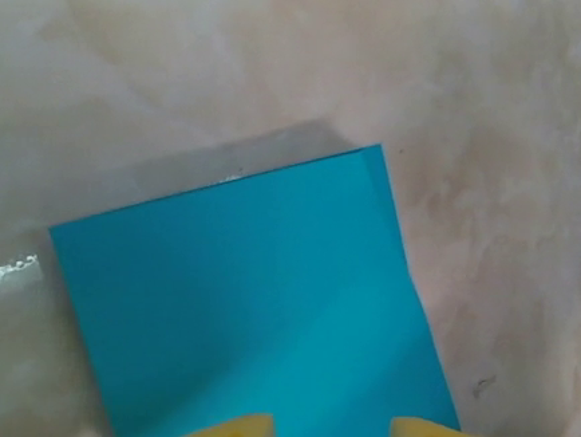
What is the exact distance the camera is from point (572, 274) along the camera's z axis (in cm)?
22.3

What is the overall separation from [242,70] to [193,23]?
15mm

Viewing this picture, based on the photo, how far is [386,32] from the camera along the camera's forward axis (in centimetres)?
15.9

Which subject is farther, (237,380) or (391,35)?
(391,35)

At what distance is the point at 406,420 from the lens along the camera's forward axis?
0.278ft

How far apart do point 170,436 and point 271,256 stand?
0.04m

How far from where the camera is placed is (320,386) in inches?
5.25

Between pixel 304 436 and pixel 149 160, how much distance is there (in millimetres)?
76

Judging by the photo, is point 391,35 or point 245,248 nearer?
point 245,248

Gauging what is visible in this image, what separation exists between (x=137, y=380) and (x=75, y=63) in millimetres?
63

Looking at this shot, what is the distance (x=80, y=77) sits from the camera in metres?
0.10

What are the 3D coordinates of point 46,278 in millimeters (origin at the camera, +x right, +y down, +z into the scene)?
(-45, 11, 99)

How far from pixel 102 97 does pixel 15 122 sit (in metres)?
0.02

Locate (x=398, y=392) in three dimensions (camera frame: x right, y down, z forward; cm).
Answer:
(3.2, 5.1, 15.0)

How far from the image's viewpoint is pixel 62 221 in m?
0.10

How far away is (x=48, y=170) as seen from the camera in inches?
3.96

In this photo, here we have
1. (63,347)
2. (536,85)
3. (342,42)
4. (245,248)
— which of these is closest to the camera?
(63,347)

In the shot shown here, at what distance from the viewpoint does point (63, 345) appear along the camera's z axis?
0.10 meters

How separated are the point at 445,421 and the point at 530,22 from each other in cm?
16.2

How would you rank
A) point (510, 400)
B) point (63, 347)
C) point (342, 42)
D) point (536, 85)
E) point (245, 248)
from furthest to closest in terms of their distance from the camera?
point (536, 85) → point (510, 400) → point (342, 42) → point (245, 248) → point (63, 347)

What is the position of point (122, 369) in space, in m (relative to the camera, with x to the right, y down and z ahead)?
(-0.033, 0.030, 0.104)

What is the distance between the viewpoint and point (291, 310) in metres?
0.13

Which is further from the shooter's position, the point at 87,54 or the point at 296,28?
the point at 296,28
